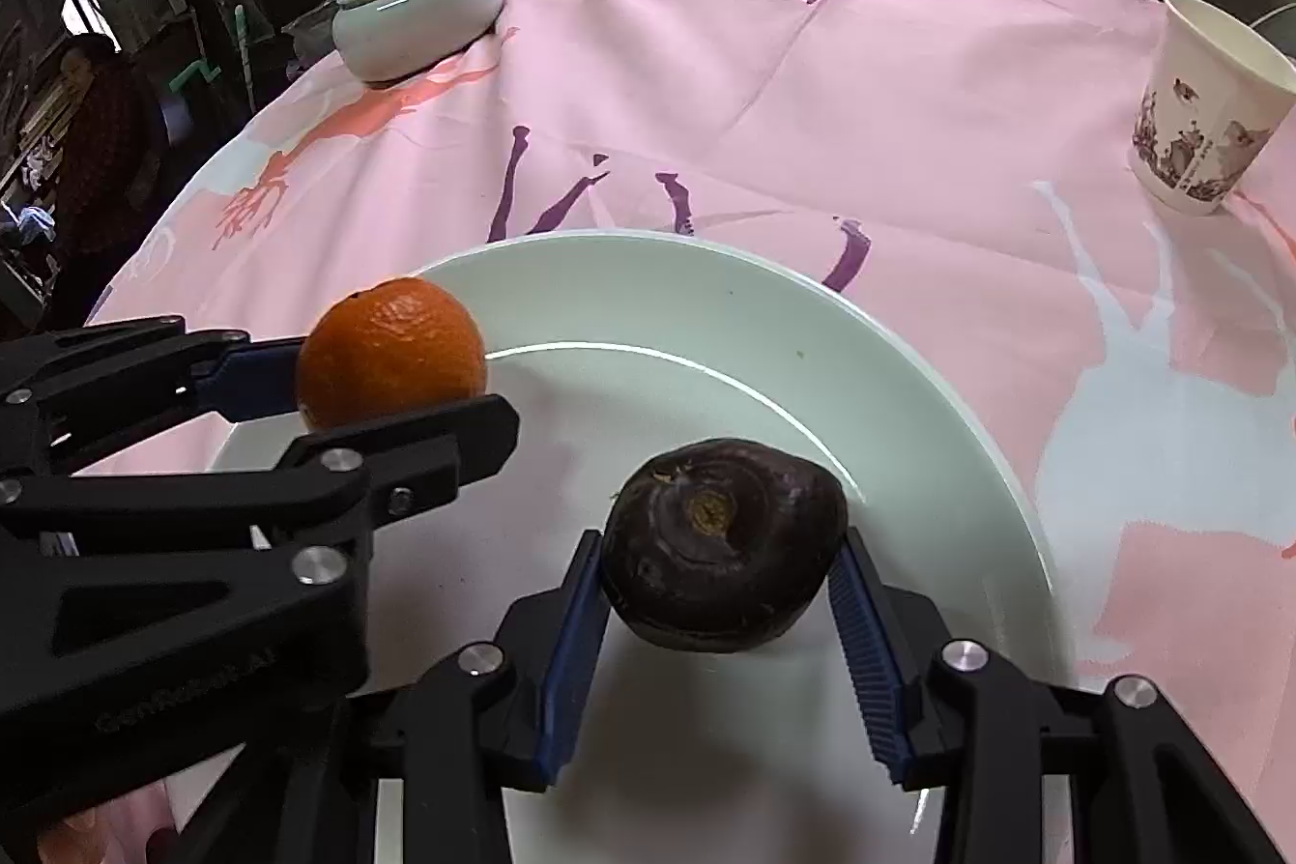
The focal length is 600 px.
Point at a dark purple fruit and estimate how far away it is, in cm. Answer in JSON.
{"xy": [724, 537], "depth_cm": 10.7}
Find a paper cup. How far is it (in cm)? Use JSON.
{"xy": [1196, 97], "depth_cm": 15.4}
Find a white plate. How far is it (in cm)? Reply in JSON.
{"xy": [724, 855], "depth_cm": 10.6}
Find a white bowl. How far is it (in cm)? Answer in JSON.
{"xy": [423, 1], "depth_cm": 30.7}
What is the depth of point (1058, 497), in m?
0.144
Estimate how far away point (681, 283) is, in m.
0.163
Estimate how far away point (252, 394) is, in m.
0.108
